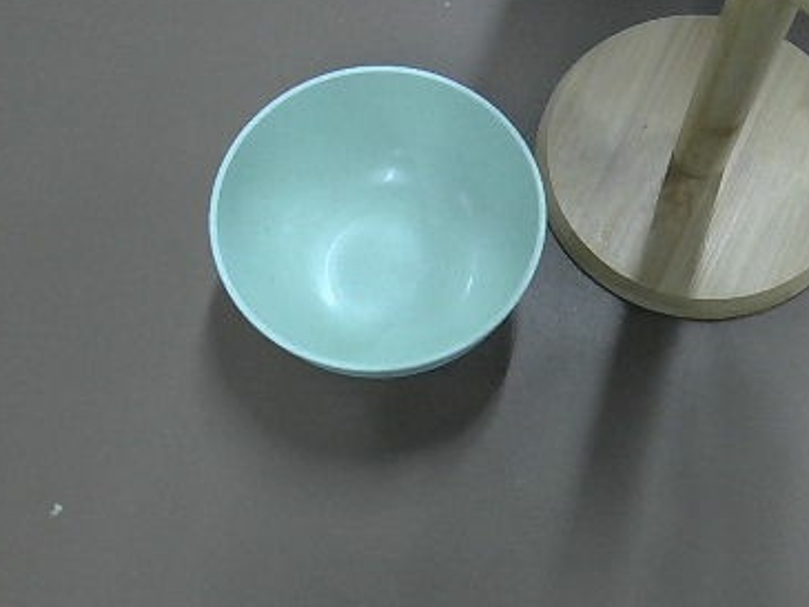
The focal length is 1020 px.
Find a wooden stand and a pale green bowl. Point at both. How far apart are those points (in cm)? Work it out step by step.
Wooden stand: pixel (699, 147), depth ≈ 43.9 cm
Pale green bowl: pixel (377, 218), depth ≈ 45.4 cm
Offset in the image plane ≈ 14.2 cm
Depth offset = 45.4 − 43.9 = 1.5 cm
Straight-line distance = √(offset in the image plane² + depth offset²) = √(14.2² + 1.5²) = 14.3 cm
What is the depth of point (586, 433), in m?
0.44
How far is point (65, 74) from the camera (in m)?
0.49
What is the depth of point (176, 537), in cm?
42.7
